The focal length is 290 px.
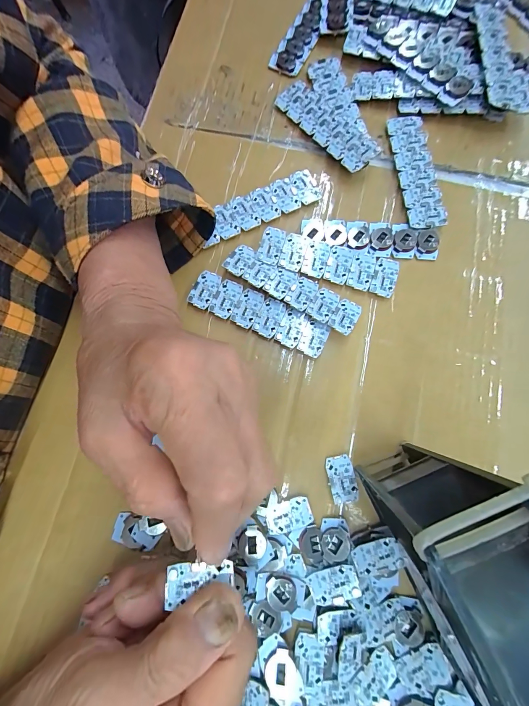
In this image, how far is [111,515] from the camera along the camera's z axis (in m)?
0.198

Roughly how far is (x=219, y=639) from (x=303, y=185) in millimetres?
286

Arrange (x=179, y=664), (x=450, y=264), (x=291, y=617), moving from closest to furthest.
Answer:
(x=179, y=664), (x=291, y=617), (x=450, y=264)

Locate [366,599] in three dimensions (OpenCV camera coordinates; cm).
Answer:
(6.2, 15.0, 18.0)

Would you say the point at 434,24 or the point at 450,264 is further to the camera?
the point at 434,24

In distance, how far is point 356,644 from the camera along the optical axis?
0.559 ft

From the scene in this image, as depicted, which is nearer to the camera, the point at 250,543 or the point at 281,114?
the point at 250,543

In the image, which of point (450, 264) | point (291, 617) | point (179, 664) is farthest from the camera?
point (450, 264)

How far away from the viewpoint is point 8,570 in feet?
0.652

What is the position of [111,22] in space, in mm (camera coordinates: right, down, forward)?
(-295, -635, 566)

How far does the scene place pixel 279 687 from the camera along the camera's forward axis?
0.535ft

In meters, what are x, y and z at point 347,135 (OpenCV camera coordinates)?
(0.069, -0.180, 0.244)

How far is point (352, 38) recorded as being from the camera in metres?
0.266

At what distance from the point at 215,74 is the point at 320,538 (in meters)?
0.397

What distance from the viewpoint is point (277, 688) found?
16.3cm

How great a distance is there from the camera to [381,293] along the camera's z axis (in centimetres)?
22.4

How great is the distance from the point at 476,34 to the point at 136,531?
0.478 m

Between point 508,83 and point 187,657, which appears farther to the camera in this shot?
point 508,83

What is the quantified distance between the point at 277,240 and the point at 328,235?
4.0cm

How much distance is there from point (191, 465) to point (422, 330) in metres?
0.197

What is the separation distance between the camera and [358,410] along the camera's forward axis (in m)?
0.210

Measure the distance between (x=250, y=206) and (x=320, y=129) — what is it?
0.304 ft

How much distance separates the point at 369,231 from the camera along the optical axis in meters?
0.234
